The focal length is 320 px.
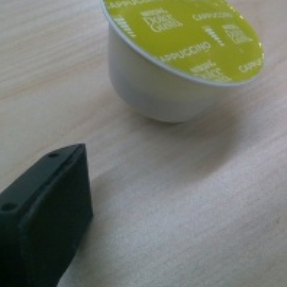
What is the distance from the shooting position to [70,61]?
5.52 inches

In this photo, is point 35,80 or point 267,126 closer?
point 267,126

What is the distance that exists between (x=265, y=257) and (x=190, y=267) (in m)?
0.023

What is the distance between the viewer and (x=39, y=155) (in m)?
0.118

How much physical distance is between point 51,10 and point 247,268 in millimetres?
143

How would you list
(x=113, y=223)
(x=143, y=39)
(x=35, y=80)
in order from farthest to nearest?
(x=35, y=80) → (x=113, y=223) → (x=143, y=39)

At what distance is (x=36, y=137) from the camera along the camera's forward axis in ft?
0.403

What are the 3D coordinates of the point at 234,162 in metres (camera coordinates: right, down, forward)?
(0.032, 0.007, 0.109)

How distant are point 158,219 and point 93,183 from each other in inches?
1.03

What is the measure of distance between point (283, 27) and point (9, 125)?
0.412 ft

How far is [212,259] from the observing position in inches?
3.72

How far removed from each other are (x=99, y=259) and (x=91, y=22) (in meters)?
0.107

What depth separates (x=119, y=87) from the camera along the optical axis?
104 millimetres

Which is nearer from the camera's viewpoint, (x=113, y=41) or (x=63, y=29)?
(x=113, y=41)

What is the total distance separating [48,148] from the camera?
0.120 m

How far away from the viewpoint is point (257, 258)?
0.093m

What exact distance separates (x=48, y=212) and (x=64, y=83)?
0.250ft

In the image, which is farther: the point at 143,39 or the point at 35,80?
the point at 35,80

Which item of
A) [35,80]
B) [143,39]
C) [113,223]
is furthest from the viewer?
[35,80]

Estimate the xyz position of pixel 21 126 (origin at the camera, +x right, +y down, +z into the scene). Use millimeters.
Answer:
(-46, -6, 126)

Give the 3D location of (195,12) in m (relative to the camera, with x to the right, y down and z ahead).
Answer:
(0.016, -0.041, 0.098)

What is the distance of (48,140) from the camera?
4.80 inches

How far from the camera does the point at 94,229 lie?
0.340 ft
